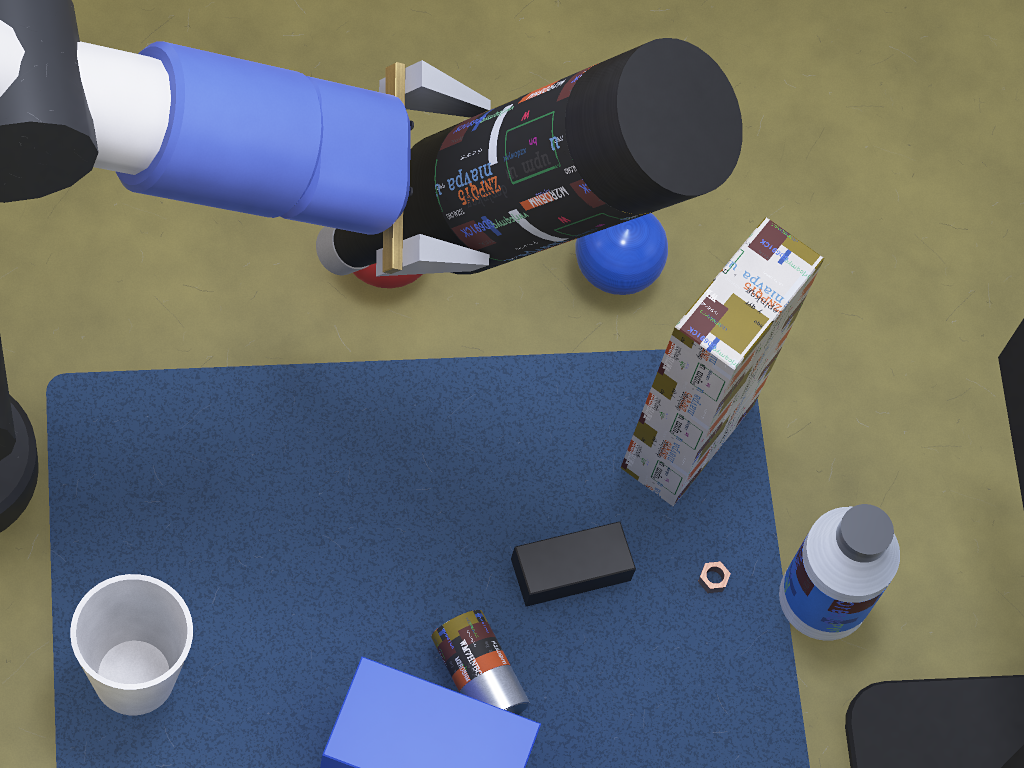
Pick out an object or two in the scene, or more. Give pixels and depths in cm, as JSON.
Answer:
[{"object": "battery", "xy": [479, 662], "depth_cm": 153.1}, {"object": "box", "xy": [573, 563], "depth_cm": 157.4}]

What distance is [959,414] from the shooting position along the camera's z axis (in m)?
1.668

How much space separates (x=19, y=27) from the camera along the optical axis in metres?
1.207

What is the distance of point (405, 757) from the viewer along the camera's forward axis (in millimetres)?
1466

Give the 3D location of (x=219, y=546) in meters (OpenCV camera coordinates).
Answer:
(-0.170, 0.095, 1.577)

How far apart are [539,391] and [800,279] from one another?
0.232 metres

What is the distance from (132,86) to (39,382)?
40.6 cm

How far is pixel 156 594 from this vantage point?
58.69 inches

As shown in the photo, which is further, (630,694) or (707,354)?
(630,694)

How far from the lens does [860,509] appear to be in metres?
1.509

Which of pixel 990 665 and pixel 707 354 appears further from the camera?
pixel 990 665

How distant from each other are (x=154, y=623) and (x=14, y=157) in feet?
1.272

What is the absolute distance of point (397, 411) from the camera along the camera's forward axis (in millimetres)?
1625

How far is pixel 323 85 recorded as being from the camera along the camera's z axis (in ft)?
4.313

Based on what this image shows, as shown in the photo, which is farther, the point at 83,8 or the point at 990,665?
the point at 83,8

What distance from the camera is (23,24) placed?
1209 millimetres

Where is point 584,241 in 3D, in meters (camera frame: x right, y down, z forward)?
(0.044, -0.086, 1.641)

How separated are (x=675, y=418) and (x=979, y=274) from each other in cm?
28.7
